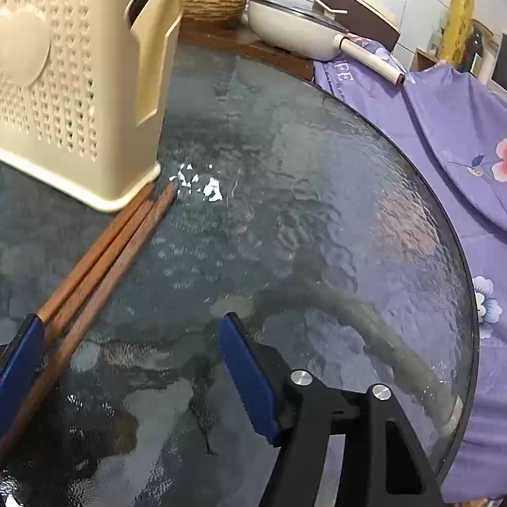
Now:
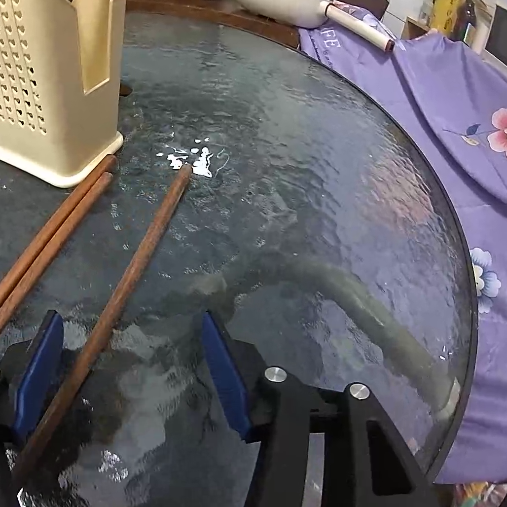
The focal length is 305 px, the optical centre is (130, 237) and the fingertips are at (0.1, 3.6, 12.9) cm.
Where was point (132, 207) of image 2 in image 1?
[171, 235]
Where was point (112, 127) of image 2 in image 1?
[152, 156]
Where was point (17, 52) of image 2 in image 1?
[78, 75]
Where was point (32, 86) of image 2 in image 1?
[89, 110]
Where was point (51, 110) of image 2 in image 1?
[105, 136]
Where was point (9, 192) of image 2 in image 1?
[49, 212]
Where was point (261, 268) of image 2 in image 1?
[288, 296]
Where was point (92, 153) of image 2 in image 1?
[134, 180]
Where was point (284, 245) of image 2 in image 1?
[307, 274]
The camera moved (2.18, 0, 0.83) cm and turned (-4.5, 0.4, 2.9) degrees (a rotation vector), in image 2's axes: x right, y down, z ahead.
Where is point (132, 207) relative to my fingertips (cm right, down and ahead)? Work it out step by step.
Match in image 1: (171, 235)
Lens distortion: small
With the camera's turn undone = (171, 235) rotated by (4.5, -0.4, -2.9) degrees = (168, 209)
Disparity in x = 168 - 132 = 36 px
Pixels from centre = 168 - 130 = 38 px
Depth = (focal length · move right - pixels from centre · move ahead) / disparity = (305 · 2.18 - 38 · 0.83) / 36 = (664.9 - 31.54) / 36 = 633.36 / 36 = 17.6 cm
Right of the camera = (x - centre x) · depth / focal length = (132 - 130) · 17.6 / 305 = 0.1 cm
Down from the camera = (y - centre y) · depth / focal length = (207 - 237) · 17.6 / 305 = -1.7 cm
From the fingertips = (right, down, depth) - fingertips = (0.1, -1.7, 17.6) - (0.1, 3.6, 12.9) = (0.0, -5.3, 4.7) cm
Would the fingertips close on that exact spot? no
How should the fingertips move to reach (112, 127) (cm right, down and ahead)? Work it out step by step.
Match in image 1: (152, 156)
Lens distortion: small
With the camera's turn undone = (152, 156) rotated by (4.5, -0.4, -2.9) degrees = (146, 129)
Disparity in x = 146 - 112 = 34 px
Pixels from centre = 146 - 130 = 16 px
Depth = (focal length · move right - pixels from centre · move ahead) / disparity = (305 · 2.18 - 16 · 0.83) / 34 = (664.9 - 13.28) / 34 = 651.62 / 34 = 19.2 cm
Right of the camera ≈ -1.2 cm
Down from the camera ≈ -7.2 cm
From the fingertips = (right, down, depth) - fingertips = (-1.2, -7.2, 19.2) - (0.1, 3.6, 12.9) = (-1.3, -10.8, 6.3) cm
Would the fingertips close on that exact spot? no
